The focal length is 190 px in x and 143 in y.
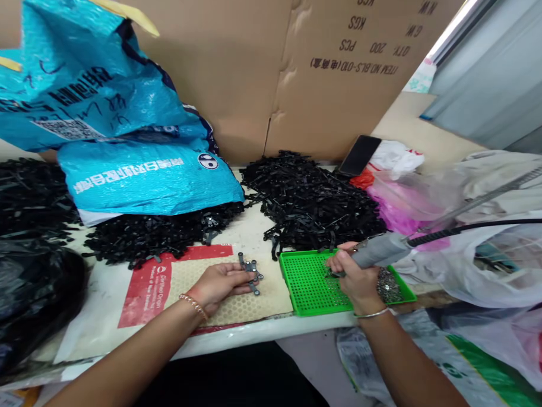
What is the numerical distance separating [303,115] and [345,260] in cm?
49.5

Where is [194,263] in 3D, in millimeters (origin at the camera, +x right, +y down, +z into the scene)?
(-163, 169, 382)

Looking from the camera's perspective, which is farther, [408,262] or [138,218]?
[408,262]

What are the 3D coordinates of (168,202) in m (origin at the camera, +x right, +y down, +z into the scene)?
(-0.205, -0.001, 0.355)

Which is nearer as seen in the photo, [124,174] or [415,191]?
[124,174]

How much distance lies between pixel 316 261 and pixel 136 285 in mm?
386

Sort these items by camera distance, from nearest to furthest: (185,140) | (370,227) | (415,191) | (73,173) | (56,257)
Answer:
(56,257), (73,173), (185,140), (370,227), (415,191)

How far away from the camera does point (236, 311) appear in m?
0.330

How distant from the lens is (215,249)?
1.425 feet

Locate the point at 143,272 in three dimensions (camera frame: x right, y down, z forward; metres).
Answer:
(-0.268, 0.192, 0.369)

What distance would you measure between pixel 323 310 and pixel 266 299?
0.113m

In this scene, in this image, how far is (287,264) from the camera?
425mm

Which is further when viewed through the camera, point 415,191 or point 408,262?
point 415,191

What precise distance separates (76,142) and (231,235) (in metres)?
0.410

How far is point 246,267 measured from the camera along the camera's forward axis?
1.230 feet

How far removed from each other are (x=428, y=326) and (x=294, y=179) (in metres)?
0.800

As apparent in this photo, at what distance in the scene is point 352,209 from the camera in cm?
48.5

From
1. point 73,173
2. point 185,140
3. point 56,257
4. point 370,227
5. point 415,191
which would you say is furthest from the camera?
point 415,191

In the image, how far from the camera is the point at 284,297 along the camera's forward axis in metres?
0.362

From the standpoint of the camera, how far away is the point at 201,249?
16.84 inches

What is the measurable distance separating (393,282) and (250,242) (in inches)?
12.94

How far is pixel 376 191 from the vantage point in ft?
1.760

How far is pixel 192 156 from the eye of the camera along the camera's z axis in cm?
40.5
